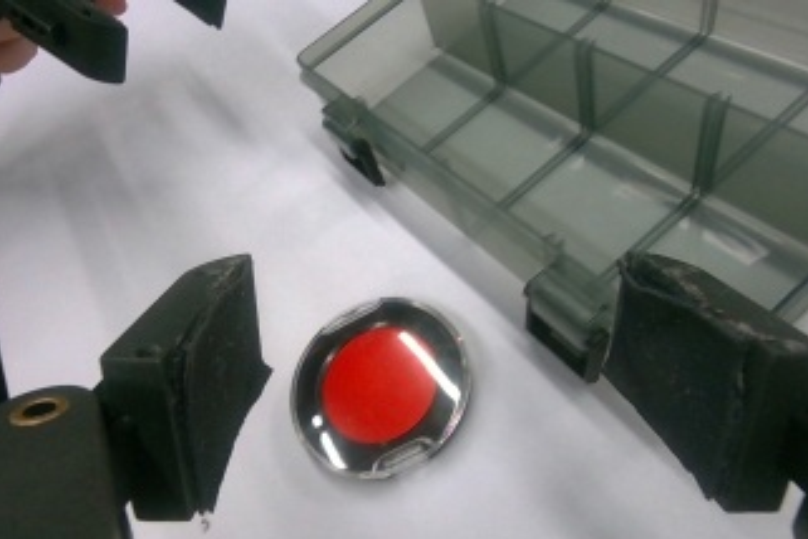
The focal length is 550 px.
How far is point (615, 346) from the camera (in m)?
0.100
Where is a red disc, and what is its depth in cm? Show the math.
Pixel: (381, 386)
Endpoints: (380, 328), (380, 442)
Size in pixels = 442 - 328 = 114 px
True size ≈ 3.9 cm
Depth = focal length × true size / size in pixels = 550 × 3.9 / 114 = 18.8 cm
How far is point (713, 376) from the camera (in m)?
0.077
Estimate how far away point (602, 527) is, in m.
0.142
